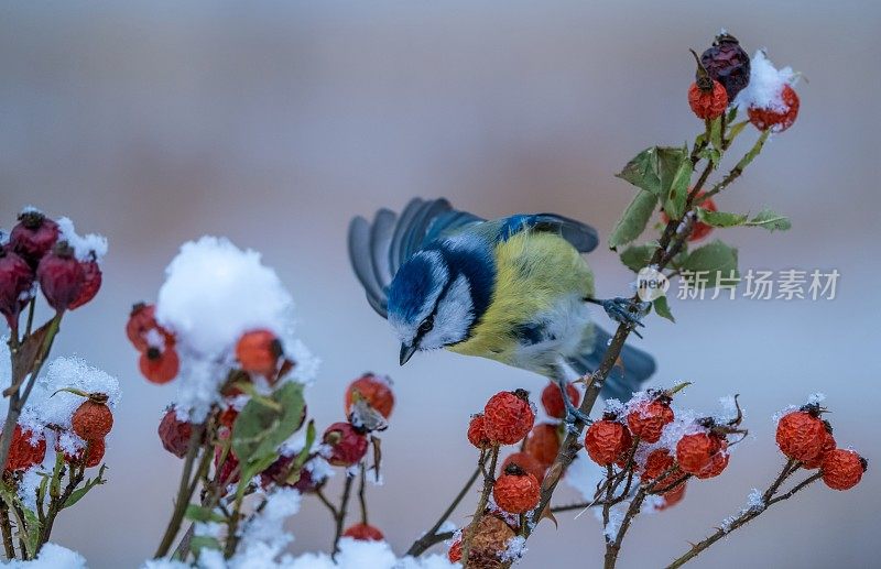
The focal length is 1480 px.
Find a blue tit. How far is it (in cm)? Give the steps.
Location: (491, 290)
Edge pixels: (350, 234), (654, 364)
Span in pixels = √((654 - 350)² + (364 - 234)²) = 331 px
Physical span ≈ 12.3 cm
Depth = focal length × physical span / span in pixels = 1480 × 12.3 / 331 = 55.0 cm
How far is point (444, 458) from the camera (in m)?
0.771
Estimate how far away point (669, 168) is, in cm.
38.6
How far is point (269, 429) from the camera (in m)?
0.314
